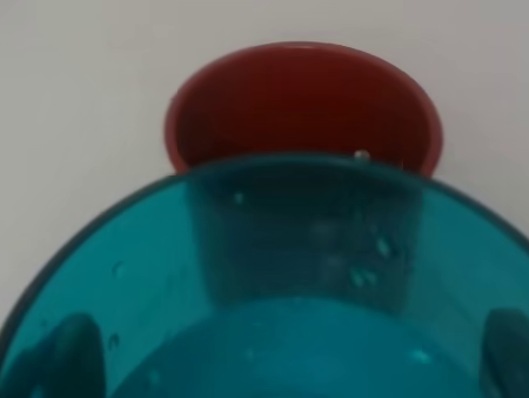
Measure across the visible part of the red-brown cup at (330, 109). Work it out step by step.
Real size ≈ 8.2 cm
Endpoints: (170, 106), (436, 111)
Size in the image = √((436 − 170)² + (111 − 106)²) = 266 px
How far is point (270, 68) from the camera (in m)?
0.248
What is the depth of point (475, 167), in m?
0.319
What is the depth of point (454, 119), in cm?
34.4
